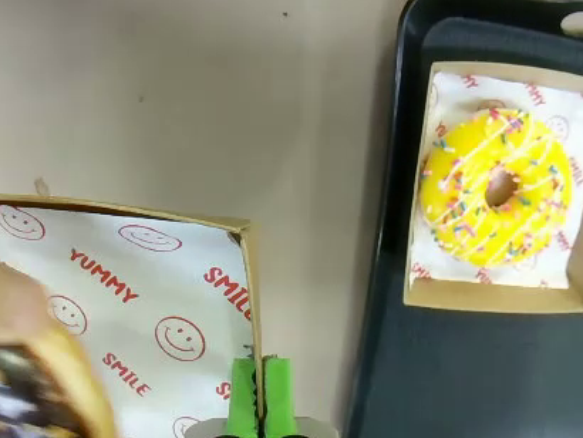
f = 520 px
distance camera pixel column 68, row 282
Approx. 15.4 centimeters
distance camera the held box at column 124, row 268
Approx. 14.8 centimeters
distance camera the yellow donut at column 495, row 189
Approx. 27.5 centimeters
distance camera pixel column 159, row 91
Approx. 29.8 centimeters
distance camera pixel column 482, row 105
Approx. 27.4 centimeters
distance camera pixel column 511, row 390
Approx. 37.1 centimeters
